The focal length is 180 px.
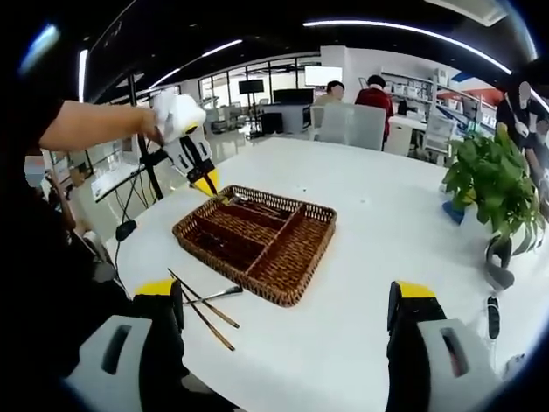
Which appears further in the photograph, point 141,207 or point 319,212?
point 141,207

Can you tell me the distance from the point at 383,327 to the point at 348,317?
71 mm

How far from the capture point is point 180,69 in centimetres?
419.0

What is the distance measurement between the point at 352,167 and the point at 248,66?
622.3cm

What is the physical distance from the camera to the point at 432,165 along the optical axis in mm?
778

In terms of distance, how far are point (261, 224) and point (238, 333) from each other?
10.93 inches

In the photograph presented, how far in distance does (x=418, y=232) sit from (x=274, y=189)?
49.7 centimetres

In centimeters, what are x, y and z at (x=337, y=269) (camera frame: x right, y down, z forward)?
(13.2, 13.8, 36.2)

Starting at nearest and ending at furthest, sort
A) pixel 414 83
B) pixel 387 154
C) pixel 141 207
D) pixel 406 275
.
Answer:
pixel 406 275
pixel 387 154
pixel 141 207
pixel 414 83

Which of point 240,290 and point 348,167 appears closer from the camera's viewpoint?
point 240,290

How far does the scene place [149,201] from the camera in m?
2.347

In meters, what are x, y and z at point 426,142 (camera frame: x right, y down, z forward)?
(2.107, -0.879, 1.805)

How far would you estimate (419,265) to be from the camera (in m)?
0.328

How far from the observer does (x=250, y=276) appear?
0.324 meters

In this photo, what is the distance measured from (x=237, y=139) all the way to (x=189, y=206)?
4.311 metres

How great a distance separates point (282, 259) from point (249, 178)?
434 millimetres

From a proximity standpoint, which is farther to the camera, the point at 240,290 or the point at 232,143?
the point at 232,143

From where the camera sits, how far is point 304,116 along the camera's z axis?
4184mm

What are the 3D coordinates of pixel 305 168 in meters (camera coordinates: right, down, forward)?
(0.133, -0.161, 0.771)

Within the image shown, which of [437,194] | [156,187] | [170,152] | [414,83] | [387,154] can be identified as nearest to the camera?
[170,152]

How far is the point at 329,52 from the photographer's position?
373.4 centimetres

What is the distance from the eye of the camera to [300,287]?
291mm

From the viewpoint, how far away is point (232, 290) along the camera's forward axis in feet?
1.079
